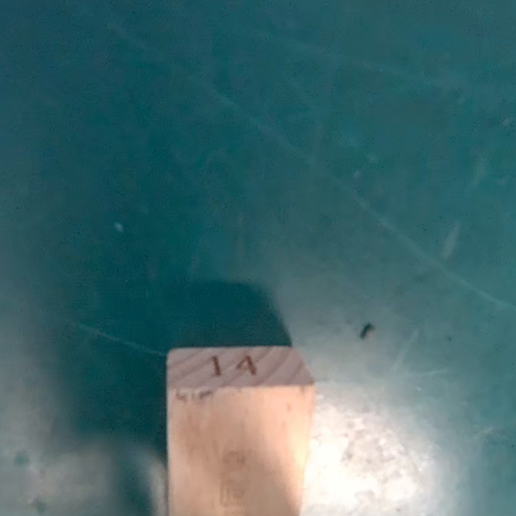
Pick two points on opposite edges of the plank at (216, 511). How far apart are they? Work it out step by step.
Physical size ≈ 2.4 cm
Edges: (169, 511), (299, 511)
Size in pixels = 299 − 169 = 130 px
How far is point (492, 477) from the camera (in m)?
0.107
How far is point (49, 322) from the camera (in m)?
0.082
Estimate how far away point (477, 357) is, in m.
0.095
